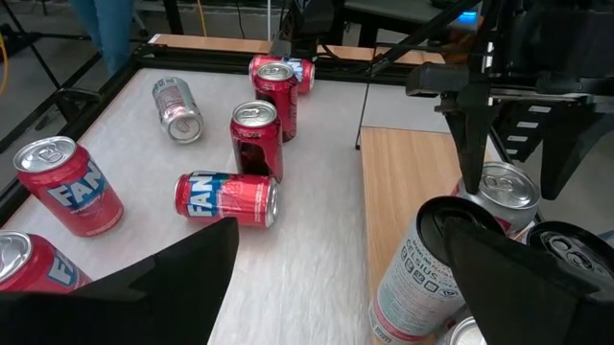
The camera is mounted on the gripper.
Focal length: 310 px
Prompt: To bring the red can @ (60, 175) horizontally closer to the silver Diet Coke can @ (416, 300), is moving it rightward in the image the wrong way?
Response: No.

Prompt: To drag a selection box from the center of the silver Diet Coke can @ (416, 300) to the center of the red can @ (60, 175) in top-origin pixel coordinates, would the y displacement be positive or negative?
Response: Negative.

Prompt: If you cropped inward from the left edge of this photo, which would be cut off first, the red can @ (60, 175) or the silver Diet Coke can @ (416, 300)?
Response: The red can.

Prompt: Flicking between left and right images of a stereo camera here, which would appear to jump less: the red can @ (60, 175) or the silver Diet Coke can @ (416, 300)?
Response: The red can.

